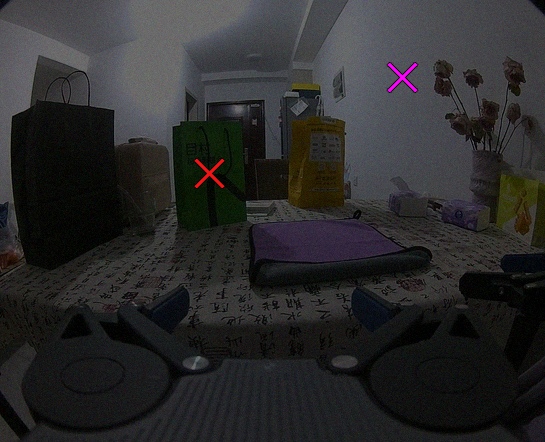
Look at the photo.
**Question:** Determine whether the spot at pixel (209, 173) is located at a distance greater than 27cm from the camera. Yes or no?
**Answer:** Yes

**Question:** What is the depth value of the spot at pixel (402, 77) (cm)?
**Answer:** 120.4cm

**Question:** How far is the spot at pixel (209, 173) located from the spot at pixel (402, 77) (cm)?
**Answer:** 137.2cm

